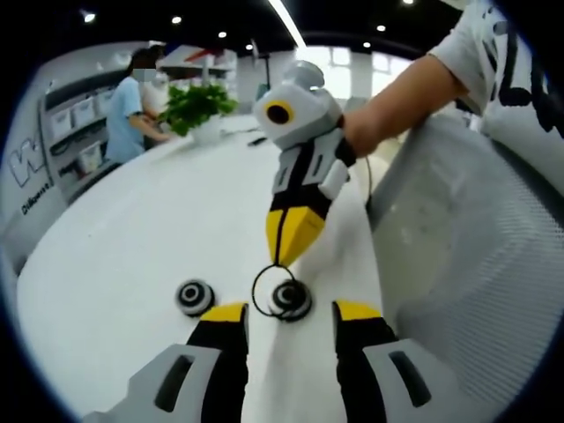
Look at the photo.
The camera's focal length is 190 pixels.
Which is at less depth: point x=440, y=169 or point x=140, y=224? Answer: point x=440, y=169
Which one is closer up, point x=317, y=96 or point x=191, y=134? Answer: point x=317, y=96
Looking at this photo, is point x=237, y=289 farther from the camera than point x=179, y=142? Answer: no
